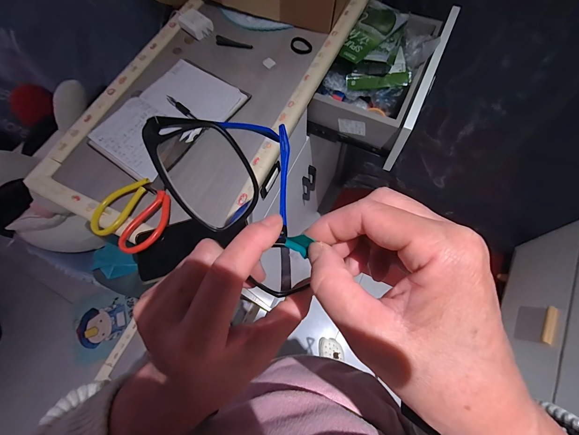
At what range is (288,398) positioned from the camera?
30.4cm

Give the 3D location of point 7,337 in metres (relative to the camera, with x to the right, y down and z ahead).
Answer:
(-1.291, 0.547, 1.299)

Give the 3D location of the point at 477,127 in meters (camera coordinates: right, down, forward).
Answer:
(0.692, -0.332, 1.047)

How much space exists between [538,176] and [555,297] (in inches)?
19.39

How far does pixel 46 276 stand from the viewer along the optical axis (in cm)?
138.5

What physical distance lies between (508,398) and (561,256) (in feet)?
4.125

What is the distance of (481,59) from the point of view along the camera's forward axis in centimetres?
94.9

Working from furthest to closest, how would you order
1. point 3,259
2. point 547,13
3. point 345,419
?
point 3,259 → point 547,13 → point 345,419

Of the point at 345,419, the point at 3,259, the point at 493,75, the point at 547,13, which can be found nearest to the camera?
the point at 345,419

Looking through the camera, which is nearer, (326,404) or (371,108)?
(326,404)

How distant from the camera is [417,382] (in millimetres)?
115

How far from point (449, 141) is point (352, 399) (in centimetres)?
109.5

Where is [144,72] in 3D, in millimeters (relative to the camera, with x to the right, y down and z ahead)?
(-297, -297, 584)

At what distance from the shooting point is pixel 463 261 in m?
0.114

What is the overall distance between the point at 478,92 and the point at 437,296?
117.3 cm

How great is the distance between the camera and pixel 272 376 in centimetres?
37.4

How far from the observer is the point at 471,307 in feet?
0.375

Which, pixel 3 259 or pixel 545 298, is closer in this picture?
pixel 545 298

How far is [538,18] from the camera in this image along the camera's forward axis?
0.825 m

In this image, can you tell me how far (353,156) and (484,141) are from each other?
20.18 inches

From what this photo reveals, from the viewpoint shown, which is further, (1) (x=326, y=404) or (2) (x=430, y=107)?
(2) (x=430, y=107)

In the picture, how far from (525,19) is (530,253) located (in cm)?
86.6

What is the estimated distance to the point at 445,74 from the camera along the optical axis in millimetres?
1015
